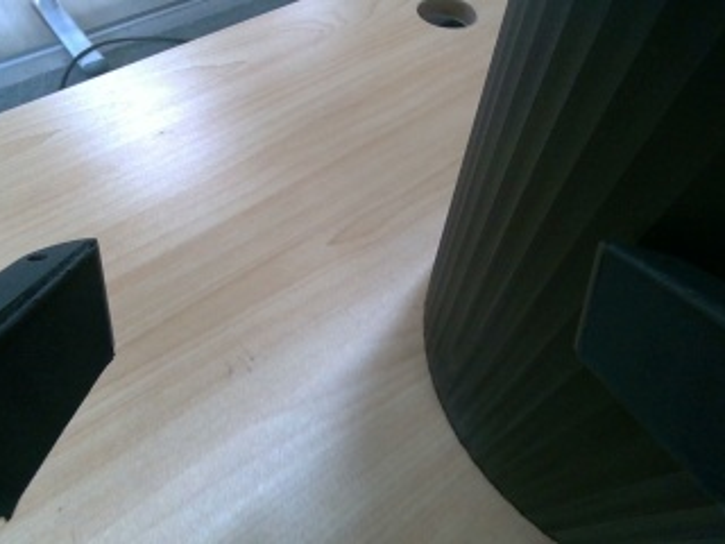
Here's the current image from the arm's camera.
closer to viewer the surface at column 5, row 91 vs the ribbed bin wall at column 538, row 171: The ribbed bin wall at column 538, row 171
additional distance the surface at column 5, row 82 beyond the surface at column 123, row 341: 1.050 m
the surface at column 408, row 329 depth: 0.238 m
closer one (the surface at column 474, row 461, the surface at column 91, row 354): The surface at column 91, row 354
